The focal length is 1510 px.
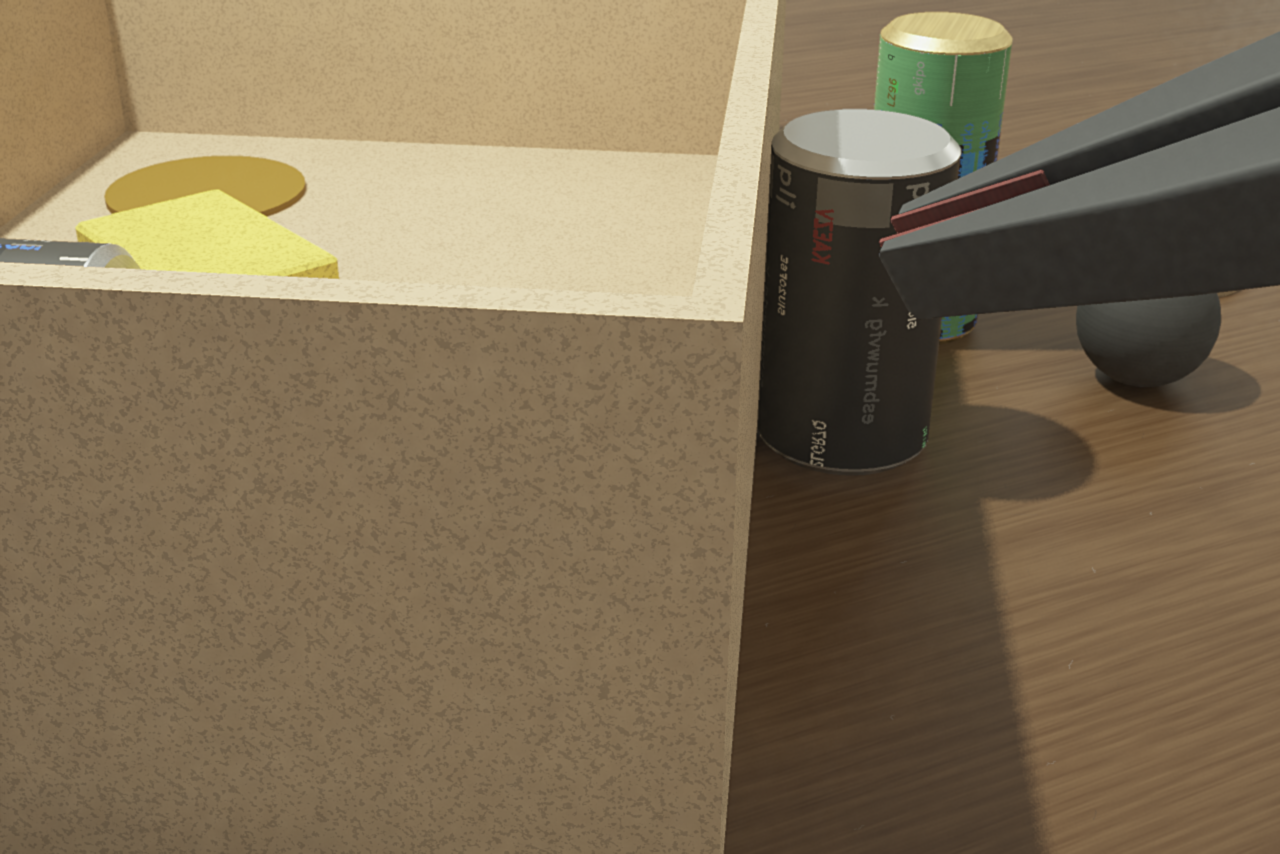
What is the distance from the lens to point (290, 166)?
0.84 m

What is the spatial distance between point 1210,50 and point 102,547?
0.99m

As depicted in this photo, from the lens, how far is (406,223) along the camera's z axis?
779 millimetres

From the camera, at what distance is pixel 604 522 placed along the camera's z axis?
0.30m

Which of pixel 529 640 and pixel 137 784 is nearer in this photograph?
pixel 529 640

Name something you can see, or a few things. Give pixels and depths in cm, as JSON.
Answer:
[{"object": "ball", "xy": [1150, 337], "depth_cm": 59.7}, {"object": "can", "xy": [841, 295], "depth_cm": 52.7}]

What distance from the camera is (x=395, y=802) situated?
34.6 cm

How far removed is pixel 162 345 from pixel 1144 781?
11.34 inches

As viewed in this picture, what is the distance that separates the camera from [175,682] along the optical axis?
1.101ft

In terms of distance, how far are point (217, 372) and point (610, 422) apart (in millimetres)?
78

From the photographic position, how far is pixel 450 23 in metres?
0.86

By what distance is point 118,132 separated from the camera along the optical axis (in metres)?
0.90

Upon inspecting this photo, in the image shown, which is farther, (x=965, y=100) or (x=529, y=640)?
(x=965, y=100)

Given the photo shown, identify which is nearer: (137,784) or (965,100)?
(137,784)

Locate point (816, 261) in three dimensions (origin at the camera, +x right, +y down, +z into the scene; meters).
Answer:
(0.061, -0.057, 0.525)

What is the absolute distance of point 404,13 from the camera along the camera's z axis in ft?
2.81

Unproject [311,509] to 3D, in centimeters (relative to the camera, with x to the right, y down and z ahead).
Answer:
(-6.7, 1.7, 31.0)

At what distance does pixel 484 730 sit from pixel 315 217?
50.3 cm
